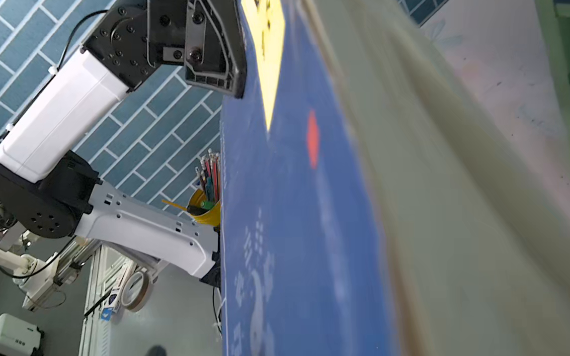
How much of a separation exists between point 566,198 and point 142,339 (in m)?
0.75

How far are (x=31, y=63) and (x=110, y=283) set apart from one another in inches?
23.71

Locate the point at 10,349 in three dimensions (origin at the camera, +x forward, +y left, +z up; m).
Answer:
(2.209, 1.996, -1.169)

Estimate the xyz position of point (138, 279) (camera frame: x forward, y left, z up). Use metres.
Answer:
(0.822, 0.374, -0.242)

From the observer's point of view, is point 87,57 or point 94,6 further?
point 94,6

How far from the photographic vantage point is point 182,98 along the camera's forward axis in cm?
69.8

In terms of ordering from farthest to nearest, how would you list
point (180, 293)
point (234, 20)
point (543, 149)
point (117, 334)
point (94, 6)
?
point (117, 334) > point (180, 293) > point (94, 6) > point (543, 149) > point (234, 20)

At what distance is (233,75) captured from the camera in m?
0.15

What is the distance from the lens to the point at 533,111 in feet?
1.74

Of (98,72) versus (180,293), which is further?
(180,293)

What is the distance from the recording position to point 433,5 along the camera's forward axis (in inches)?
32.90

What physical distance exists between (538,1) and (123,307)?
900 mm

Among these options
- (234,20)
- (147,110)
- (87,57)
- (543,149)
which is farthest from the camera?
(147,110)

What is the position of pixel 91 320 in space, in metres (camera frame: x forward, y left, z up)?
(0.873, 0.534, -0.369)

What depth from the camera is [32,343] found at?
7.658ft

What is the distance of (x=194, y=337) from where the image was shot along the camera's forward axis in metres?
0.64

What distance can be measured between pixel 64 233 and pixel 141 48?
0.24 m

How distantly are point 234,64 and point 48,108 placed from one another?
249 mm

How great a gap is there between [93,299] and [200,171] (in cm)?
60.4

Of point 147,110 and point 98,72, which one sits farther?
point 147,110

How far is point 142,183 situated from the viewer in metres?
0.75

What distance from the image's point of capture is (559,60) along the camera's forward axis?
28.6cm

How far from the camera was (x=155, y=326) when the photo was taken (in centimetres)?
71.4
